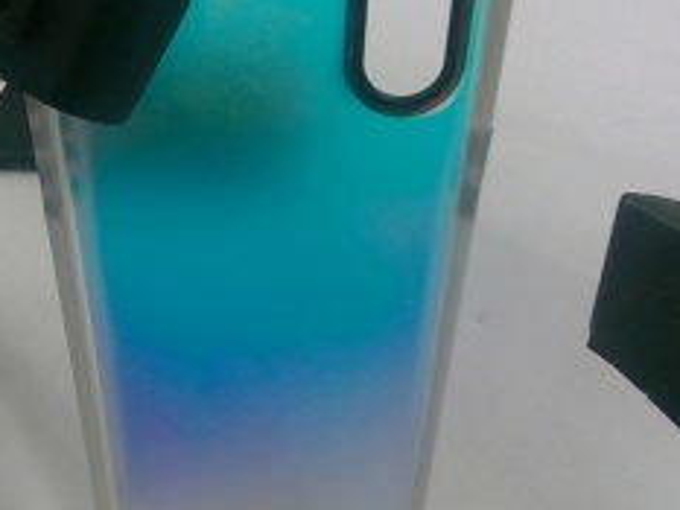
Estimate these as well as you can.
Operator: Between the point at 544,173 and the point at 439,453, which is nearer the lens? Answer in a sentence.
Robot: The nearer to the camera, of the point at 439,453 and the point at 544,173, is the point at 439,453.
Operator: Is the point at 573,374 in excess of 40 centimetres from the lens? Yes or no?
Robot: No.
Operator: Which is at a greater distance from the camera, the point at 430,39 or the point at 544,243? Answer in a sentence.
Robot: Seen from the camera, of the point at 430,39 and the point at 544,243 the further one is the point at 430,39.
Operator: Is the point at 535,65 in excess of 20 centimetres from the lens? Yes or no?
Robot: Yes.
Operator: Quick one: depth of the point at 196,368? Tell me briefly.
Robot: The point at 196,368 is at a depth of 13.3 centimetres.
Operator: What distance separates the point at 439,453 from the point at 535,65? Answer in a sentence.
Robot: The point at 535,65 lies at a distance from the point at 439,453 of about 19.2 centimetres.
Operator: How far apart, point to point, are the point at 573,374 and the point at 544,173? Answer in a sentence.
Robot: Going straight from the point at 573,374 to the point at 544,173 covers 8.8 centimetres.
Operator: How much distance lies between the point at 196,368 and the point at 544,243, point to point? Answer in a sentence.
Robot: A straight line from the point at 196,368 to the point at 544,243 would be 15.5 centimetres long.
